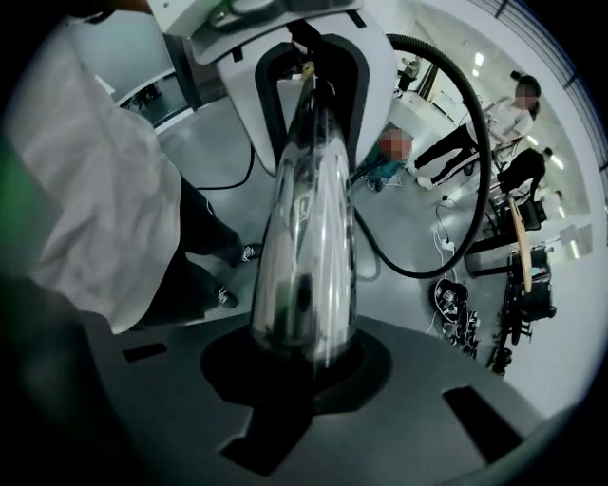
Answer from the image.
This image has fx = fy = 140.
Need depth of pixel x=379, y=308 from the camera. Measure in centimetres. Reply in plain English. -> Along the camera's viewing axis, pixel x=379, y=308 is 94.1 centimetres out.
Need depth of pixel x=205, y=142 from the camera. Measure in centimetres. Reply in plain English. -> Along the camera's viewing axis, pixel x=205, y=142 is 119.7 centimetres out.
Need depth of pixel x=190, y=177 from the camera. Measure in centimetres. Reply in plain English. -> Along the camera's viewing axis, pixel x=190, y=177 is 107.4 centimetres out.
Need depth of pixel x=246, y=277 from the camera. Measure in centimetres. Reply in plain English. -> Along the camera's viewing axis, pixel x=246, y=277 is 91.6 centimetres out.
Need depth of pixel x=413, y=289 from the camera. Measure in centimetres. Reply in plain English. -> Along the camera's viewing axis, pixel x=413, y=289 is 100.4 centimetres out.
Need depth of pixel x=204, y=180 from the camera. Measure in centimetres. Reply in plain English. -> Along the camera's viewing axis, pixel x=204, y=180 is 107.6 centimetres out.
